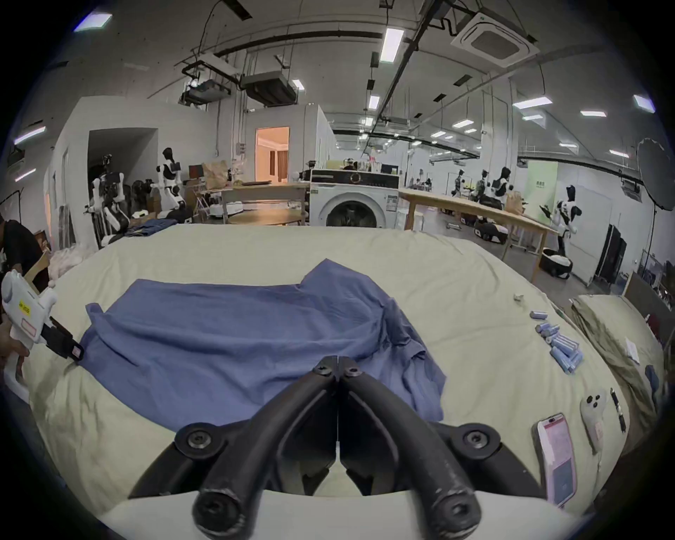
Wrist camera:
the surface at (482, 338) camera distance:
291 millimeters
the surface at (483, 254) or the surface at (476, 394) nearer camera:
the surface at (476, 394)
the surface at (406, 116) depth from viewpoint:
6221 millimeters
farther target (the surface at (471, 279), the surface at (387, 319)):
the surface at (471, 279)
